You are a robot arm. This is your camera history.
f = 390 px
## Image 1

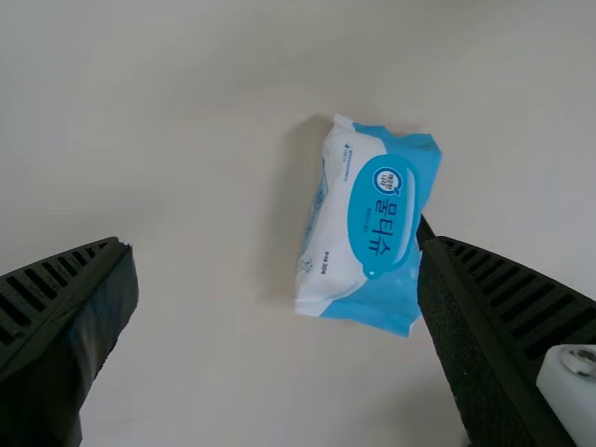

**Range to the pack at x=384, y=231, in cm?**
24.9 cm

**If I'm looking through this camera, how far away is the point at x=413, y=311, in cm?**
25.5 cm

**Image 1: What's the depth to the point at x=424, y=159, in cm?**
26.3 cm

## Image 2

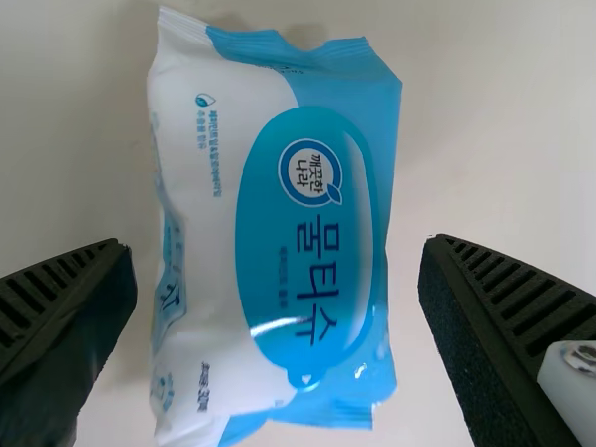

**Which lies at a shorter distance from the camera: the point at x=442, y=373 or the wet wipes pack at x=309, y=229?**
the wet wipes pack at x=309, y=229

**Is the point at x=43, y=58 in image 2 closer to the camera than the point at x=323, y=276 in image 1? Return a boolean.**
true

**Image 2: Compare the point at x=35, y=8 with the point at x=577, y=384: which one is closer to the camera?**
the point at x=577, y=384

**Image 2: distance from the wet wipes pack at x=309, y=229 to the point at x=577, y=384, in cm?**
6.4 cm

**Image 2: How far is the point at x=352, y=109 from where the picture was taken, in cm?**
10.8 cm

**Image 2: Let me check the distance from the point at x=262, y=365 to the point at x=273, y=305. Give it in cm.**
1.7 cm

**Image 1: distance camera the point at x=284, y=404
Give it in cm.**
27.2 cm

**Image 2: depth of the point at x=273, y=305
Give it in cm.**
10.3 cm

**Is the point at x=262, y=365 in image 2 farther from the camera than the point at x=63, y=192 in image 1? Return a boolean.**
false

